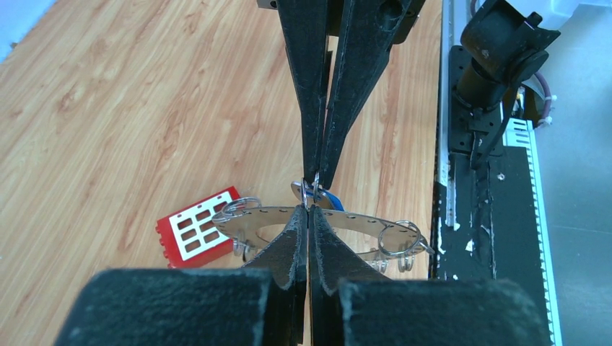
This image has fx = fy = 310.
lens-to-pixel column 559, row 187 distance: 39.9cm
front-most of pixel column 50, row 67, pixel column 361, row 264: pixel column 361, row 264
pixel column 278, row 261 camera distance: 8.5cm
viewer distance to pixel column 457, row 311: 3.2cm
